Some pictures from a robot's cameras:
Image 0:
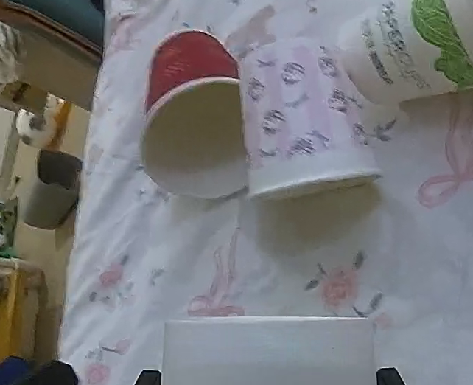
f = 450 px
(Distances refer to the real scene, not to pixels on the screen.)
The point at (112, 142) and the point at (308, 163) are 0.261 m apart.
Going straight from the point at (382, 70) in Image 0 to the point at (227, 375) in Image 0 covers 0.176 m.
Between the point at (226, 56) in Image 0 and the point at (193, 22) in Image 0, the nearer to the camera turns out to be the point at (226, 56) in Image 0.
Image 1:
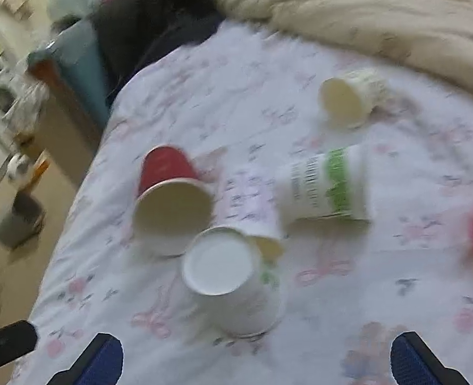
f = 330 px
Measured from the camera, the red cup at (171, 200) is 0.311 m away.
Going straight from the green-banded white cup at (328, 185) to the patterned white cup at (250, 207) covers 0.068 m.
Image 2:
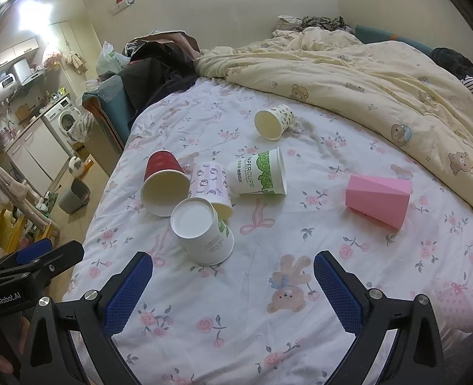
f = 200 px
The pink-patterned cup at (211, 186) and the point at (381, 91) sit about 0.513 m from each other.
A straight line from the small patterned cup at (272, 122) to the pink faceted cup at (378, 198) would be 0.257 m long.
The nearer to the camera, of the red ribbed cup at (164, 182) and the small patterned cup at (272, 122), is the red ribbed cup.
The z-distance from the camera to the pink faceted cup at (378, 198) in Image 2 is 0.213 m.
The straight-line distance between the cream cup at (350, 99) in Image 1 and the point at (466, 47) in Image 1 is 0.208 m.
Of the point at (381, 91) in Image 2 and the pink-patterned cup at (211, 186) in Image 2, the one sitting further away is the point at (381, 91) in Image 2.
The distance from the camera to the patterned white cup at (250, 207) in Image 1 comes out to 0.265 m.
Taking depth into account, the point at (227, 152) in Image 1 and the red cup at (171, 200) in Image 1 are 0.151 m apart.
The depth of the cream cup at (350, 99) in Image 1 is 0.379 m.
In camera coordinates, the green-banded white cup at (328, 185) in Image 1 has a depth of 0.268 m.
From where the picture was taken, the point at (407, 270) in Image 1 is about 0.248 m away.
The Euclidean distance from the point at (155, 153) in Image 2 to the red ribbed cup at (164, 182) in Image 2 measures 0.109 m.
